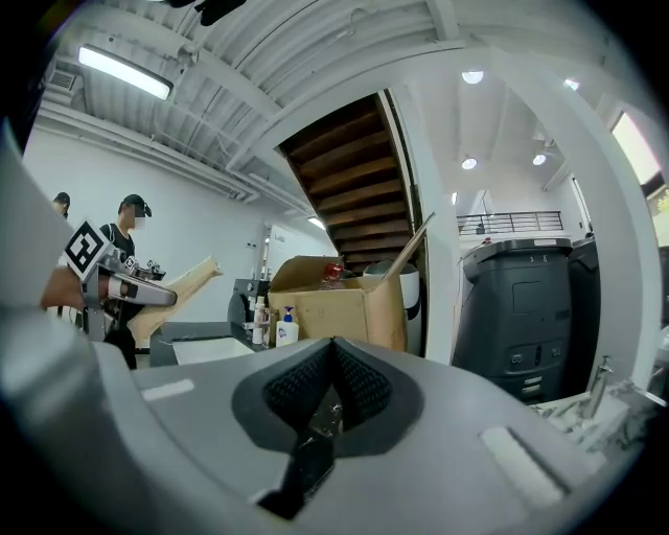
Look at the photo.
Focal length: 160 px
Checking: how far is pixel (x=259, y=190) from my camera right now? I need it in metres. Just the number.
2.34
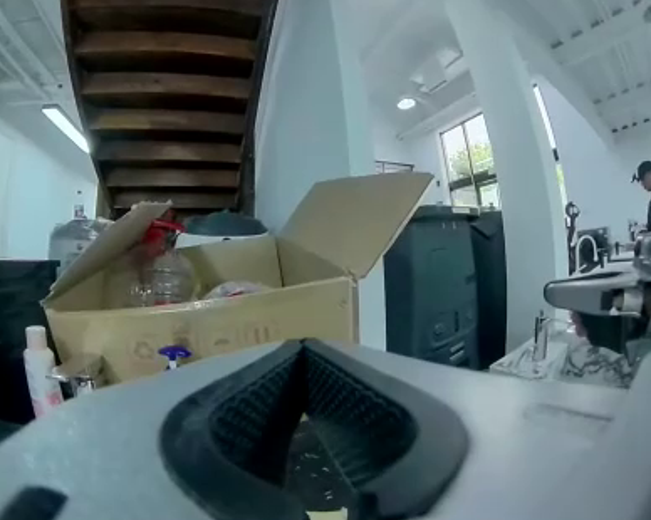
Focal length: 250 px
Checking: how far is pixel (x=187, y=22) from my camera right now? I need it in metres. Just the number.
0.95
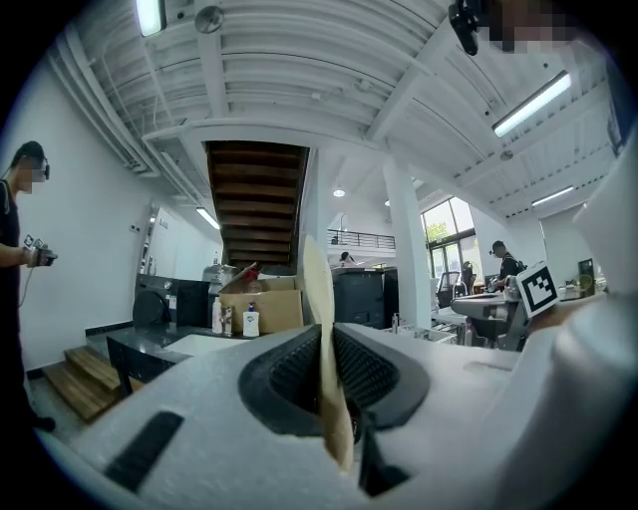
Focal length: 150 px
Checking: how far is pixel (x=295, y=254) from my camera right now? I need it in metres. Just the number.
2.84
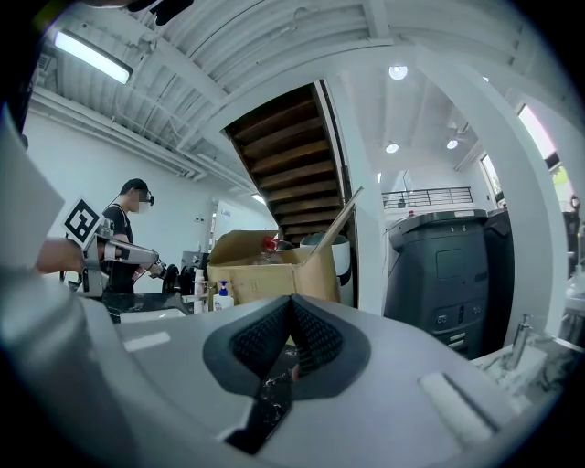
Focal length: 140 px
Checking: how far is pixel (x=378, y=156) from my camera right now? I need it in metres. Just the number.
4.22
